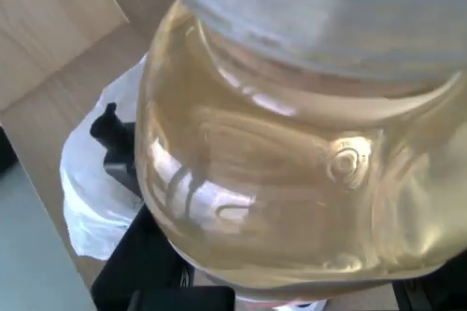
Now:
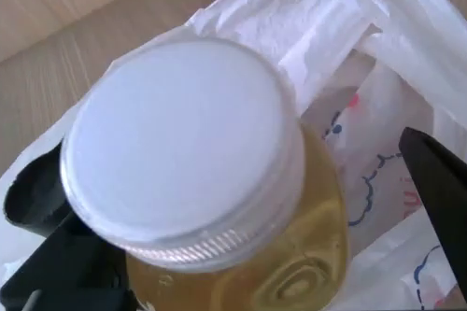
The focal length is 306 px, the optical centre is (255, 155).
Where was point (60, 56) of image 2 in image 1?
[53, 96]
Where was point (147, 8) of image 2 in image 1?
[108, 56]
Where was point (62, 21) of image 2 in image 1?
[47, 73]
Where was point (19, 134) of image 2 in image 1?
[41, 147]
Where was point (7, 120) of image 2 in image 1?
[29, 142]
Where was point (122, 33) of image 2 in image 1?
[95, 74]
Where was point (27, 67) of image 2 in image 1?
[30, 108]
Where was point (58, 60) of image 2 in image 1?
[52, 99]
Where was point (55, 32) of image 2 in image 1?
[43, 81]
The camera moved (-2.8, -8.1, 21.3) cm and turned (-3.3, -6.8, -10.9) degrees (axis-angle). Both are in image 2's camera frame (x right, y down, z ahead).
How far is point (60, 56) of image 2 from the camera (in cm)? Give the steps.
In image 1: (53, 96)
Lens distortion: small
With the camera's turn undone = (53, 96) rotated by (3.3, 6.8, 10.9) degrees = (114, 50)
Shift in x = 114 - 60 = 54 px
Pixels from centre = 114 - 255 = -141 px
Depth = (focal length * move right - pixels from centre * move ahead) / shift = (306 * (-2.8) - (-141) * 21.3) / 54 = (-856.8 - (-3003.3)) / 54 = 2146.5 / 54 = 39.8 cm
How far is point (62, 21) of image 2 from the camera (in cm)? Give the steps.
In image 1: (47, 73)
Lens distortion: small
With the camera's turn undone = (47, 73) rotated by (3.3, 6.8, 10.9) degrees = (112, 27)
Shift in x = 112 - 62 = 50 px
Pixels from centre = 112 - 255 = -143 px
Depth = (focal length * move right - pixels from centre * move ahead) / shift = (306 * (-2.8) - (-143) * 21.3) / 50 = (-856.8 - (-3045.9)) / 50 = 2189.1 / 50 = 43.8 cm
